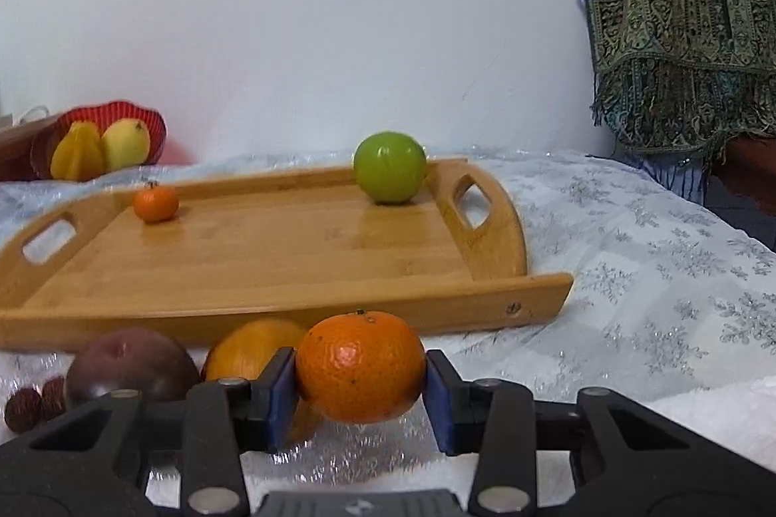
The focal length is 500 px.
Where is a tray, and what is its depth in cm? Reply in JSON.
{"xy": [294, 245], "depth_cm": 34.6}
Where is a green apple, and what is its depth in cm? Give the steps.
Pixel: (390, 161)
Edges: (353, 168), (426, 168)
Size in the image = 426 - 353 = 73 px
True size ≈ 5.8 cm
Distance from the camera = focal length · true size / size in the image = 500 · 5.8 / 73 = 39.7 cm
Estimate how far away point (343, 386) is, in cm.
11.9
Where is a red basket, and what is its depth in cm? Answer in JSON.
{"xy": [42, 149], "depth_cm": 63.9}
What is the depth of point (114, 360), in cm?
18.6
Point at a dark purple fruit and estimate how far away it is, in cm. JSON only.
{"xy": [139, 359], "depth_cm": 18.8}
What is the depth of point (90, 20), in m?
0.733
